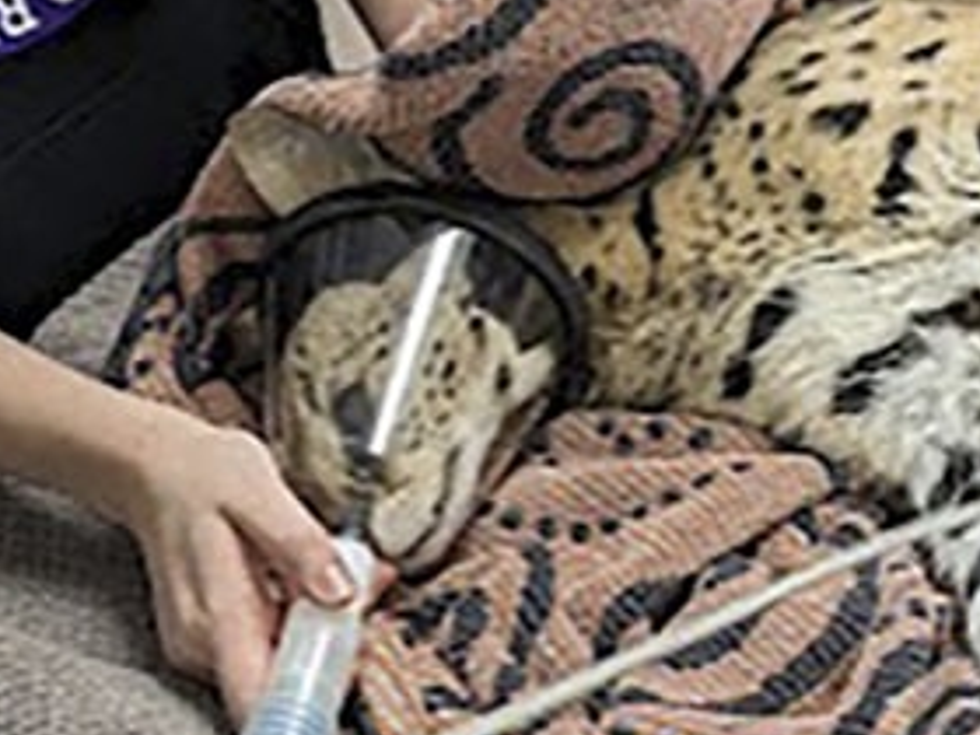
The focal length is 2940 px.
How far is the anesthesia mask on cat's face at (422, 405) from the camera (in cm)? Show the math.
Opposite edges: (415, 191), (415, 578)
Actual span ≈ 17.1 cm
Apparent span = 578 - 191 = 387 px
Distance from the camera = focal length × actual span / apparent span = 2940 × 17.1 / 387 = 129.9 cm
